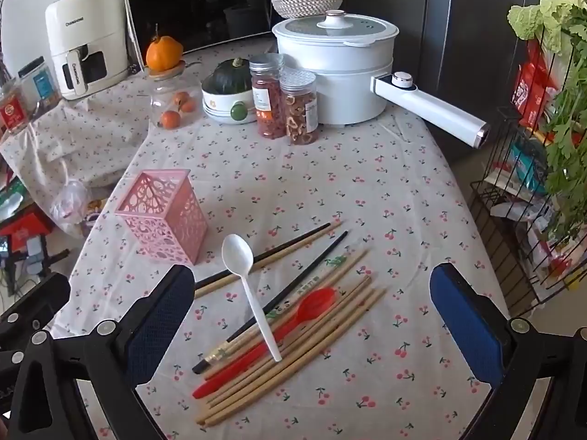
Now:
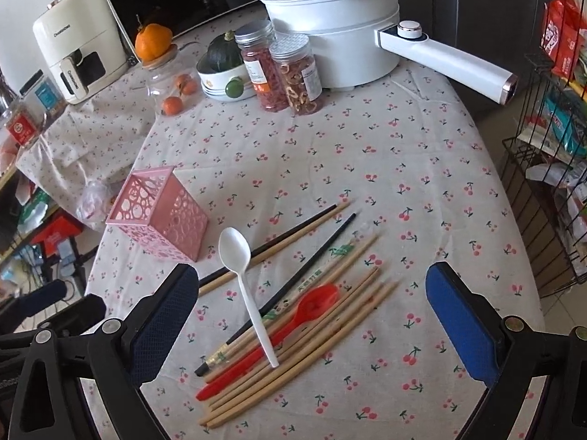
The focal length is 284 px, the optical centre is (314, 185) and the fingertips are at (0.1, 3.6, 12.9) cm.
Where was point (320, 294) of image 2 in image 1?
[319, 296]
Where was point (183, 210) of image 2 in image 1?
[191, 213]
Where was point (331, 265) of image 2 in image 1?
[327, 273]
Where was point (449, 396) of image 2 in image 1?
[438, 383]
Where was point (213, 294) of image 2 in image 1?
[212, 296]
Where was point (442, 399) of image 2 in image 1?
[432, 386]
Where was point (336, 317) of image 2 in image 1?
[333, 317]
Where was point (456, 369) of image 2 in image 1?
[442, 360]
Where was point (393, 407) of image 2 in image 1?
[390, 395]
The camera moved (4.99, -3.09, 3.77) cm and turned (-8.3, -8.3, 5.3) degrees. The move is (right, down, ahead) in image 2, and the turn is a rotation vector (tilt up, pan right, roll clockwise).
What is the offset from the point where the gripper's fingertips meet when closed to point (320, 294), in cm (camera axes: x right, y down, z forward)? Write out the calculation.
In image 1: (319, 296)
Lens distortion: small
Without the rotation = (319, 296) rotated by (8.3, 8.3, -5.3) degrees = (368, 249)
Parallax in x = 368 - 320 = 48 px
Pixels from centre = 368 - 314 = 54 px
Depth = (focal length × move right - pixels from centre × move ahead) / parallax = (284 × 4.99 - 54 × 3.77) / 48 = (1417.16 - 203.58) / 48 = 1213.58 / 48 = 25.3 cm
Right of the camera ≈ 0.6 cm
Down from the camera ≈ 10.2 cm
From the fingertips = (right, down, depth) - fingertips = (0.6, 10.2, 25.3) - (0.1, 3.6, 12.9) = (0.5, 6.6, 12.4) cm
If I closed now, would that point be between the fingertips? no
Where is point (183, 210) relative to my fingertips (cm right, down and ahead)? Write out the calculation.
In image 1: (191, 213)
Lens distortion: small
Without the rotation = (191, 213) rotated by (8.3, 8.3, -5.3) degrees = (239, 180)
Parallax in x = 239 - 183 = 56 px
Pixels from centre = 239 - 314 = -75 px
Depth = (focal length × move right - pixels from centre × move ahead) / parallax = (284 × 4.99 - (-75) × 3.77) / 56 = (1417.16 - (-282.75)) / 56 = 1699.91 / 56 = 30.4 cm
Right of the camera ≈ -15.1 cm
Down from the camera ≈ 2.8 cm
From the fingertips = (right, down, depth) - fingertips = (-15.1, 2.8, 30.4) - (0.1, 3.6, 12.9) = (-15.2, -0.8, 17.5) cm
If I closed now, would that point be between the fingertips? no
